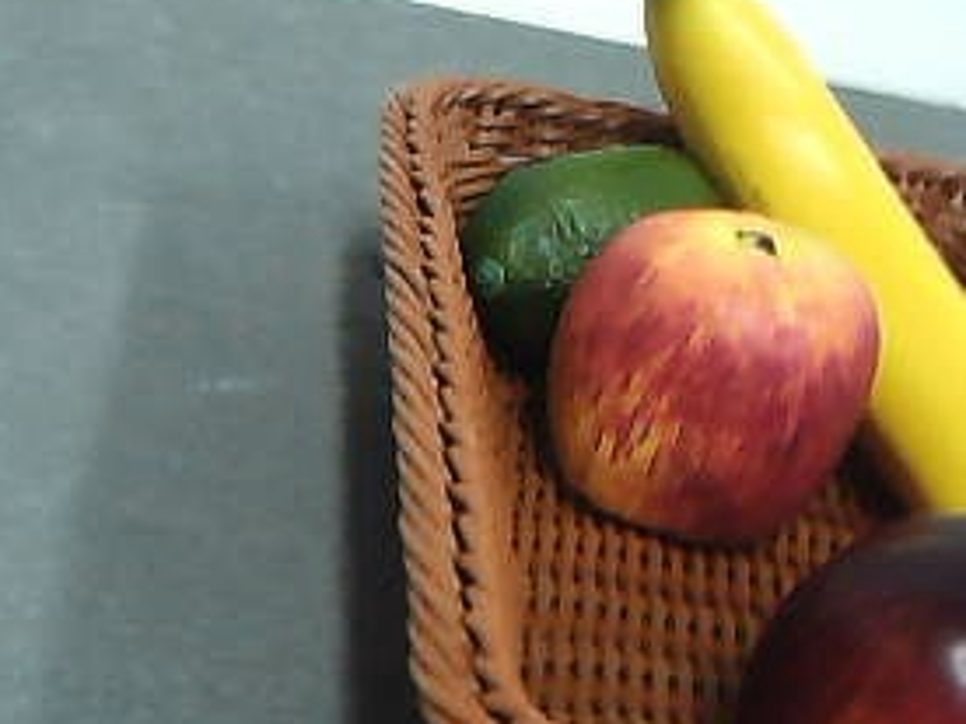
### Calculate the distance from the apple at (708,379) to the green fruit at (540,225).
About 7.7 cm

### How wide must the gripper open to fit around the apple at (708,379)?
About 6.5 cm

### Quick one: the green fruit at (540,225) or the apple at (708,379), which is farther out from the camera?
The green fruit

